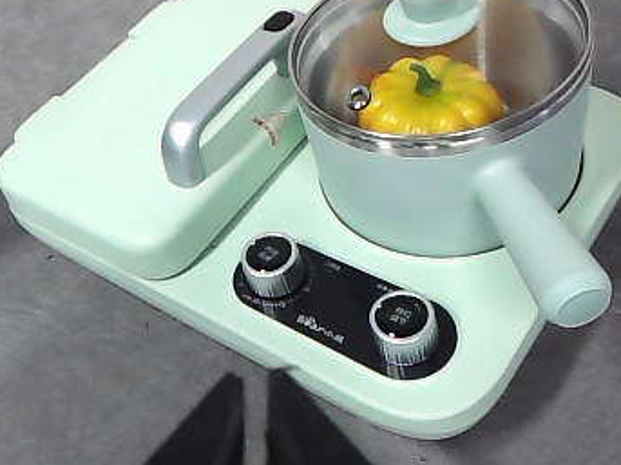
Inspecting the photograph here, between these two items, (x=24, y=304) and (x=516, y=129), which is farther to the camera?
(x=24, y=304)

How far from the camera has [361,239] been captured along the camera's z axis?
0.48 metres

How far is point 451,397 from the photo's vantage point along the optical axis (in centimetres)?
40.4

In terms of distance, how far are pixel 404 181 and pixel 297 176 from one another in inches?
4.62

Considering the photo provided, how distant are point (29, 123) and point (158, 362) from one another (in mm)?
195

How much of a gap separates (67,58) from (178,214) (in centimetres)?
35.4

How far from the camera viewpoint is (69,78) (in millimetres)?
734

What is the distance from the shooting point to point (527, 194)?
1.298 feet

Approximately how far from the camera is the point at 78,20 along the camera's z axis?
794 millimetres

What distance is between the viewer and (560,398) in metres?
0.45

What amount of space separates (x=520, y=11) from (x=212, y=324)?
245 mm

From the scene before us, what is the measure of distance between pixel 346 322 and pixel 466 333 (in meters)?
0.06

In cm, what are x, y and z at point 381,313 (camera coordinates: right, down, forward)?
(3.6, 4.1, 42.1)

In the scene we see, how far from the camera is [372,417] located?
422mm

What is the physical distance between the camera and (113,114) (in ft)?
1.79

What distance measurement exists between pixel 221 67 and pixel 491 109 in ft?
0.53

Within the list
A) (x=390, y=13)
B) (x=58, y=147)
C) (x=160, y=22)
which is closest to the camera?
(x=390, y=13)

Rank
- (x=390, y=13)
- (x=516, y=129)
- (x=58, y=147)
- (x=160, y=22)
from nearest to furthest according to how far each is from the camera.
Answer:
(x=516, y=129) → (x=390, y=13) → (x=58, y=147) → (x=160, y=22)

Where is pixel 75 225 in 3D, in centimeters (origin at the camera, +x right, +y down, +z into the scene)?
(-14.5, -0.4, 49.4)

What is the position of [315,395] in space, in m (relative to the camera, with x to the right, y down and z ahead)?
(0.003, 0.088, 0.446)

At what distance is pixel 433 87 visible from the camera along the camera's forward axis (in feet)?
1.53

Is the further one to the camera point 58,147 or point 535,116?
point 58,147
